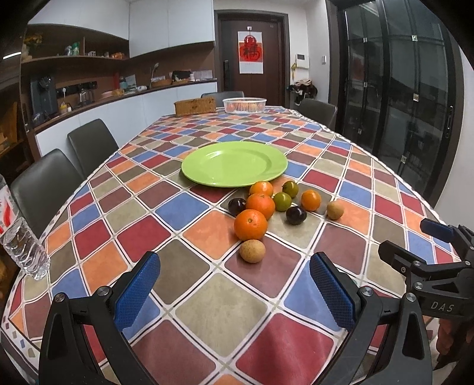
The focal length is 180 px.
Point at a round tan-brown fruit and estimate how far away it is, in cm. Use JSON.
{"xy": [252, 250], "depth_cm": 18.9}
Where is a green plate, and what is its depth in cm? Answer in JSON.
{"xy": [227, 163], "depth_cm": 39.7}
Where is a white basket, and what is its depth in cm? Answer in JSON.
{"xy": [234, 104], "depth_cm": 94.1}
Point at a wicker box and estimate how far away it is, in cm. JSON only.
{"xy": [204, 104], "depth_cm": 99.4}
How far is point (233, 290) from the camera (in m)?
0.171
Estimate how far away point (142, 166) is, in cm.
43.4
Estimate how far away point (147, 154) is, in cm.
50.8
